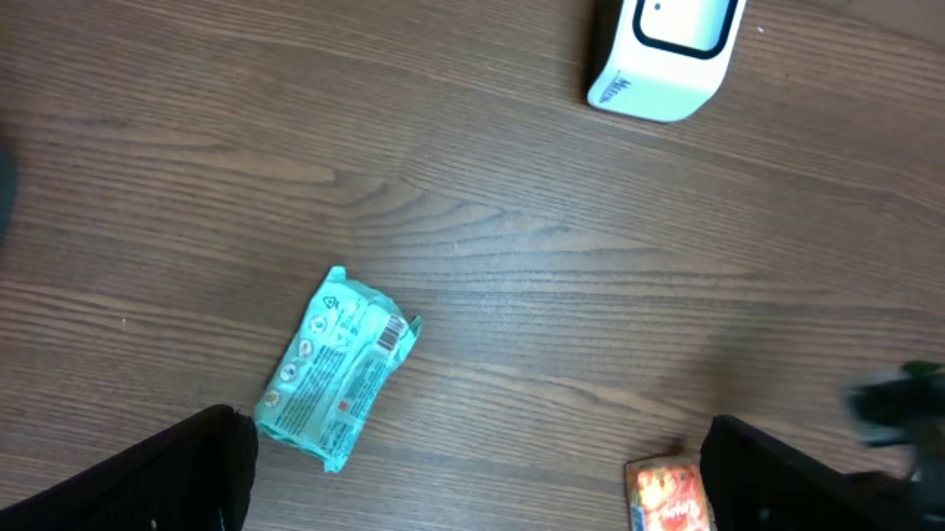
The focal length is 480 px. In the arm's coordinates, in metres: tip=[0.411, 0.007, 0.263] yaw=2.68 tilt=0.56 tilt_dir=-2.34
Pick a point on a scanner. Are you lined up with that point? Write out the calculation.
Scanner: pixel (665, 52)
Where the gripper would land: (407, 339)
Gap right in the image ≈ 0.172 m
Gap up in the image ≈ 0.202 m
Image right, in the arm's axes = (cos(yaw), sin(yaw)) = (cos(2.68), sin(2.68)) = (-0.895, 0.445)
Image up, in the arm's axes = (-sin(yaw), cos(yaw)) = (-0.445, -0.895)
Move = gap right · image right + gap up · image up = 0.172 · (-0.895, 0.445) + 0.202 · (-0.445, -0.895) = (-0.244, -0.104) m
New position = tip + move = (0.411, 0.007) + (-0.244, -0.104) = (0.167, -0.097) m
Distance to move = √((-0.244)² + (-0.104)²) = 0.265 m
Lined up (within 0.02 m)? 0.265 ≥ 0.02, so no
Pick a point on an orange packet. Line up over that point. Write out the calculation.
Orange packet: pixel (672, 494)
Where the gripper would land: (407, 339)
Gap right in the image ≈ 0.204 m
Gap up in the image ≈ -0.121 m
Image right, in the arm's axes = (cos(yaw), sin(yaw)) = (cos(2.68), sin(2.68)) = (-0.895, 0.445)
Image up, in the arm's axes = (-sin(yaw), cos(yaw)) = (-0.445, -0.895)
Move = gap right · image right + gap up · image up = 0.204 · (-0.895, 0.445) + (-0.121) · (-0.445, -0.895) = (-0.129, 0.199) m
New position = tip + move = (0.411, 0.007) + (-0.129, 0.199) = (0.282, 0.206) m
Distance to move = √((-0.129)² + 0.199²) = 0.237 m
Lined up before moving (within 0.02 m)? 0.237 ≥ 0.02, so no
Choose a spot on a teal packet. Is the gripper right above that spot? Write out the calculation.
Teal packet: pixel (332, 370)
Where the gripper would land: (407, 339)
Gap right in the image ≈ -0.050 m
Gap up in the image ≈ -0.020 m
Image right, in the arm's axes = (cos(yaw), sin(yaw)) = (cos(2.68), sin(2.68)) = (-0.895, 0.445)
Image up, in the arm's axes = (-sin(yaw), cos(yaw)) = (-0.445, -0.895)
Move = gap right · image right + gap up · image up = -0.050 · (-0.895, 0.445) + (-0.020) · (-0.445, -0.895) = (0.054, -0.004) m
New position = tip + move = (0.411, 0.007) + (0.054, -0.004) = (0.465, 0.003) m
Distance to move = √(0.054² + (-0.004)²) = 0.054 m
Lined up (within 0.02 m)? 0.054 ≥ 0.02, so no
